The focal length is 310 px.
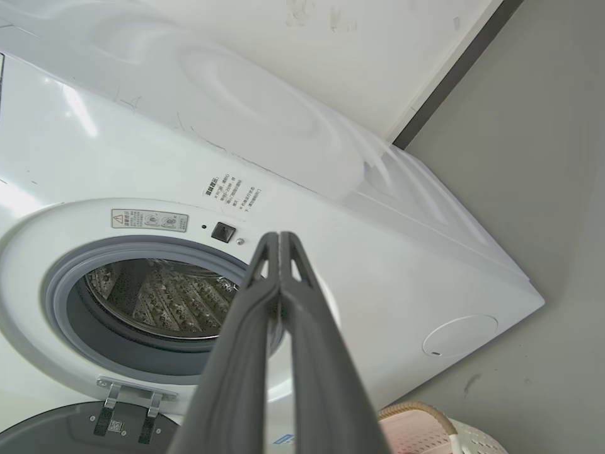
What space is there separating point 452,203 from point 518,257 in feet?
0.51

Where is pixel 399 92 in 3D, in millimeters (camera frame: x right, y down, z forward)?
(258, -362, 853)

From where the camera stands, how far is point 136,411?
525 mm

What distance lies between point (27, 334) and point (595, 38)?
1.07m

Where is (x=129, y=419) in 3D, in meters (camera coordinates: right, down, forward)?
(-0.300, 0.334, 0.511)

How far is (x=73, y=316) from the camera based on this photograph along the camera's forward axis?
438 millimetres

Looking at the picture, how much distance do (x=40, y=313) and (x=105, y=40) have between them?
376 mm

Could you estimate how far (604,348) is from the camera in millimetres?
410

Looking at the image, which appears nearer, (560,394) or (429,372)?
(560,394)

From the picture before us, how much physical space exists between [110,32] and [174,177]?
0.23 metres

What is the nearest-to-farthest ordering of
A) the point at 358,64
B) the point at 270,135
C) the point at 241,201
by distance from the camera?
the point at 241,201 → the point at 270,135 → the point at 358,64

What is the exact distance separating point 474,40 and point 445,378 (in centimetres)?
77.8

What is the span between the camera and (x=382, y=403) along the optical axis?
0.61m

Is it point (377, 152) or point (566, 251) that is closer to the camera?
point (566, 251)

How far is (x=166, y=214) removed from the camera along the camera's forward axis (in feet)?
1.08

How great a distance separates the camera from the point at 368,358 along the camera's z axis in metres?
0.51

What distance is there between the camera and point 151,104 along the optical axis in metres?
0.27

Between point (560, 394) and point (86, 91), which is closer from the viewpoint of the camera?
point (86, 91)

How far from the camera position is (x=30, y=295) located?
38.4cm

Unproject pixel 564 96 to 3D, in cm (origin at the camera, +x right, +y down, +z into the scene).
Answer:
(47.1, -23.5, 58.0)

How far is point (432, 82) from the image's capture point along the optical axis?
2.759ft

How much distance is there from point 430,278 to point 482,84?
614 millimetres

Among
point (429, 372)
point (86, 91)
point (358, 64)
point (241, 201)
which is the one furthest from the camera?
point (358, 64)
